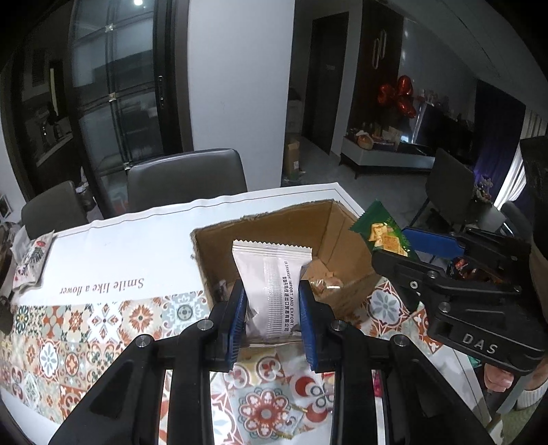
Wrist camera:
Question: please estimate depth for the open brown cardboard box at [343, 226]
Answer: approx. 337 millimeters

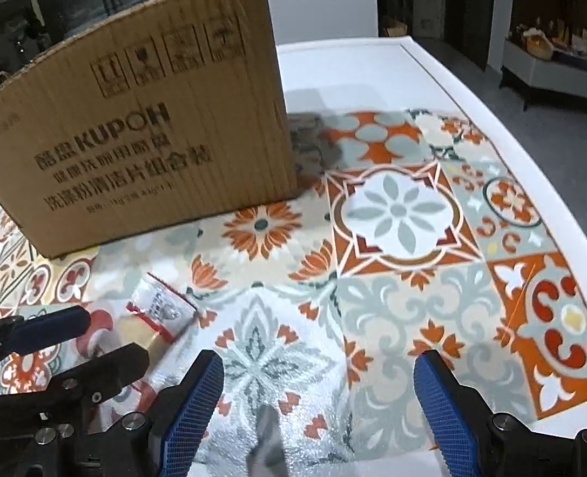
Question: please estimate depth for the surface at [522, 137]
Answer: approx. 1461 millimeters

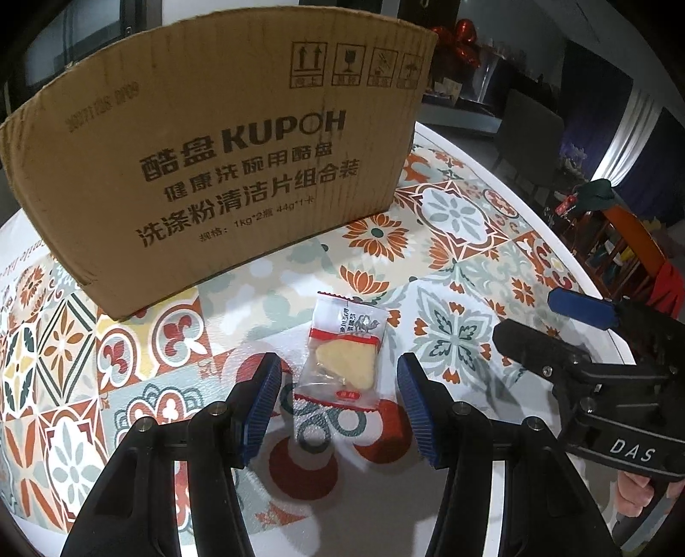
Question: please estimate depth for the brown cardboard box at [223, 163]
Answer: approx. 104 millimeters

